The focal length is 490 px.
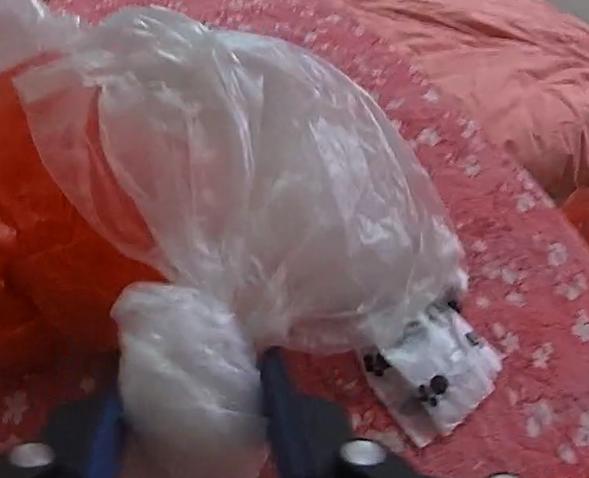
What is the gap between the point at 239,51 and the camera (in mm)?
123

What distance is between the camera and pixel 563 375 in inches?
5.50

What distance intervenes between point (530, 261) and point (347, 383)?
0.090 meters

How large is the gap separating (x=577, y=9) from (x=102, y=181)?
10.079ft

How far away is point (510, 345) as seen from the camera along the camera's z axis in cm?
14.7

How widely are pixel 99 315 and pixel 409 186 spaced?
93 millimetres

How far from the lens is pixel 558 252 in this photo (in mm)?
177

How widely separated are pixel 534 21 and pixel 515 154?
0.709m

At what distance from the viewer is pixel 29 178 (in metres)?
0.111

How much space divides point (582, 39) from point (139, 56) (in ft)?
4.349

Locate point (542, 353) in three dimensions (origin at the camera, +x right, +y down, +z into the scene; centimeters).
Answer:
(8.4, 3.7, 14.5)

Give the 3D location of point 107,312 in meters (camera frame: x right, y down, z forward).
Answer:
(-0.046, 0.018, 0.113)

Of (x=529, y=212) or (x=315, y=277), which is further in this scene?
(x=529, y=212)

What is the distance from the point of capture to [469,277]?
0.544ft

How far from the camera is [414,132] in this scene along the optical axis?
0.225 metres

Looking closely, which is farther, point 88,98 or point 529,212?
point 529,212

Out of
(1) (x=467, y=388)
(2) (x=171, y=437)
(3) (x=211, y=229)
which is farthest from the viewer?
(1) (x=467, y=388)

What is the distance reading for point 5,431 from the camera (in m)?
0.115

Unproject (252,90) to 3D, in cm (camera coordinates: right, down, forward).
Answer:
(-1.0, -3.8, 12.1)

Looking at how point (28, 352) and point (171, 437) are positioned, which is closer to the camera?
point (171, 437)

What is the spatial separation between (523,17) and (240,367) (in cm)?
134.3

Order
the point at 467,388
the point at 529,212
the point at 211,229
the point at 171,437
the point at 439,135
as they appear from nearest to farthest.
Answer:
the point at 171,437 → the point at 211,229 → the point at 467,388 → the point at 529,212 → the point at 439,135

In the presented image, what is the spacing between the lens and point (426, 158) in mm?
212
